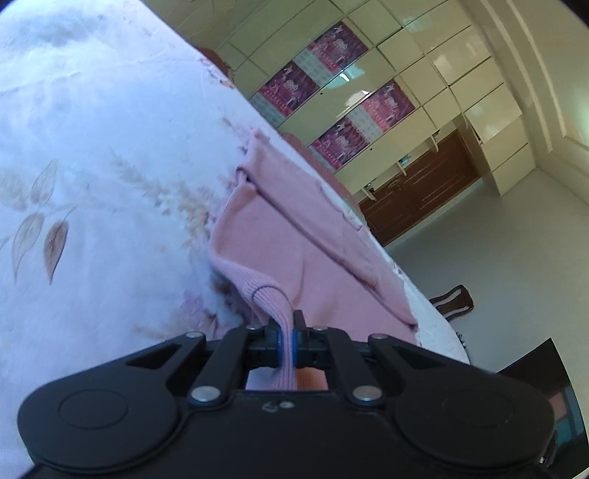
What's the camera depth reading for the point at x=233, y=99?
The estimated depth of the point at x=233, y=99 from the camera is 0.51 meters.
Depth estimate for the point at x=301, y=115, please.
The z-distance from the camera to the point at x=301, y=115 is 2.35 meters.
how far apart the point at x=301, y=115 and the point at x=233, y=99
The actual distance between the point at x=301, y=115 and the point at x=233, y=99 is close to 2.09 meters.
